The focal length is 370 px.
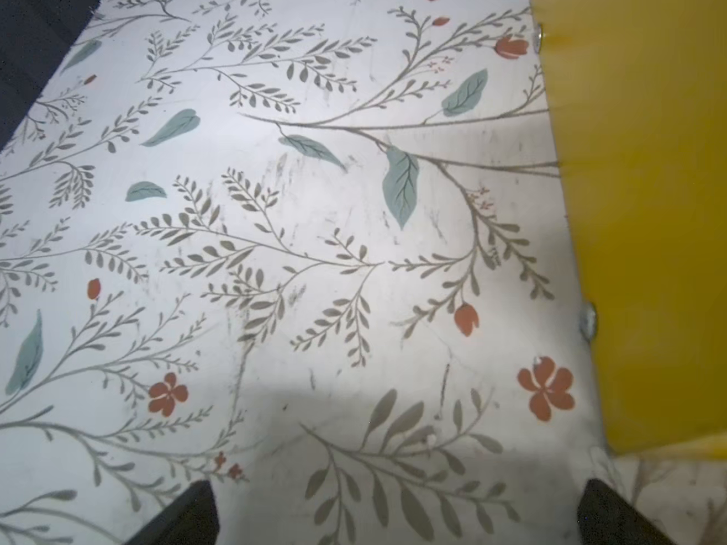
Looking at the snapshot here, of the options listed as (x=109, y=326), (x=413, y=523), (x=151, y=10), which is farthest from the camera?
(x=151, y=10)

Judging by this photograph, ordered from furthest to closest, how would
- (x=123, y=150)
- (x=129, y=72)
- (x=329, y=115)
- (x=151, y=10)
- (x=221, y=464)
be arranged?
(x=151, y=10)
(x=129, y=72)
(x=123, y=150)
(x=329, y=115)
(x=221, y=464)

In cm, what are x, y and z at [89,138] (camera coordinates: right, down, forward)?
(-14.8, -6.8, 22.0)

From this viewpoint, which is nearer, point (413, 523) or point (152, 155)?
point (413, 523)

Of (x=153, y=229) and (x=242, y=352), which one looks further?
(x=153, y=229)

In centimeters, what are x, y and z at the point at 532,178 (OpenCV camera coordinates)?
(6.6, -3.4, 14.0)

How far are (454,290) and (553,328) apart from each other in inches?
1.33

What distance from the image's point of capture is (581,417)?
0.100 meters

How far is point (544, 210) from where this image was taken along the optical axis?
133 mm

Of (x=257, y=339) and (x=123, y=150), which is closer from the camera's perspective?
(x=257, y=339)

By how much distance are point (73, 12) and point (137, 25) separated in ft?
0.375

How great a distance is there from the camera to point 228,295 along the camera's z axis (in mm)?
150

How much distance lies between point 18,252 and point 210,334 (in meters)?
0.119

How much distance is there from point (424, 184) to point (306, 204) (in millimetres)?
50

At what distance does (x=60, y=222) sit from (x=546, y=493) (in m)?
0.231

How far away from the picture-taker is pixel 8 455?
0.463ft

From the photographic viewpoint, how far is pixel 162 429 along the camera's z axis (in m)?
0.131

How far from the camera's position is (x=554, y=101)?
0.143m

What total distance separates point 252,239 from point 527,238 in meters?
0.109

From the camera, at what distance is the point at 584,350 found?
4.25 inches

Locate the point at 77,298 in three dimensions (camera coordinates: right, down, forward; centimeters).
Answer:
(-12.0, 1.1, 16.8)

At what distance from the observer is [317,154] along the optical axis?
6.80 inches

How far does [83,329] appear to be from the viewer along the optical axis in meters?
0.159
